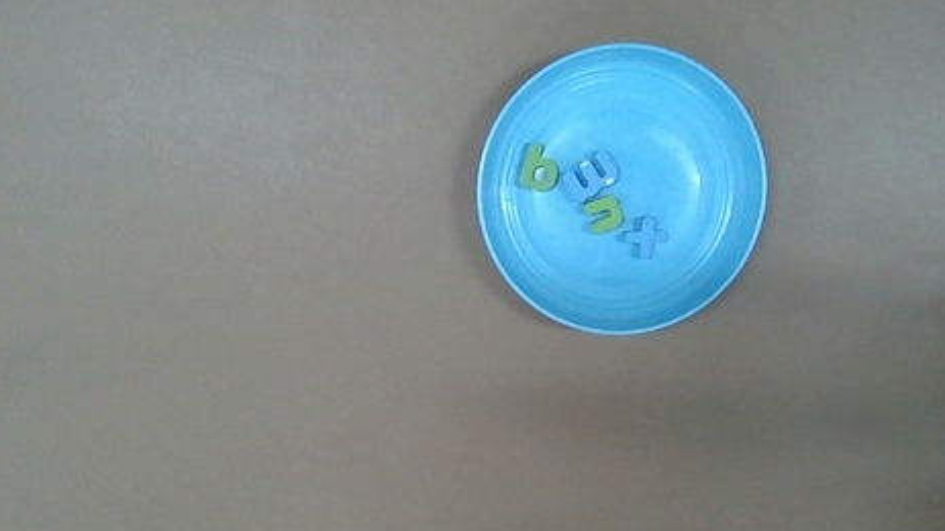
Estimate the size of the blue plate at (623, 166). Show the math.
True span ~ 19.8 cm
Edges: (518, 292), (725, 86)
Span in pixels = sqrt((725 - 518)**2 + (292 - 86)**2) = 292 px
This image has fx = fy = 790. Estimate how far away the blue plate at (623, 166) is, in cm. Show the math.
Depth = focal length * true span / span in pixels = 790 * 19.8 / 292 = 53.6 cm
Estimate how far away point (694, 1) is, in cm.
54.9
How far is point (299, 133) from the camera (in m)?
0.569
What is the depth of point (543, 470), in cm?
60.7
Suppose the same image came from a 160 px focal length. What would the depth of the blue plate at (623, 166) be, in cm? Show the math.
Depth = focal length * true span / span in pixels = 160 * 19.8 / 292 = 10.8 cm
